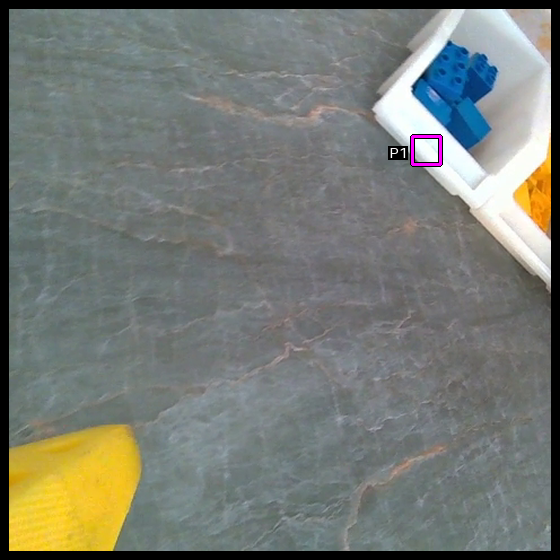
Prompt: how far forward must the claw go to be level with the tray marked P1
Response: 29.2 cm

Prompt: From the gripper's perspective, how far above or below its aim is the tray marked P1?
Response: 1.2 cm up

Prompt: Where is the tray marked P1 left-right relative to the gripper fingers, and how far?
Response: 5.7 cm to the right

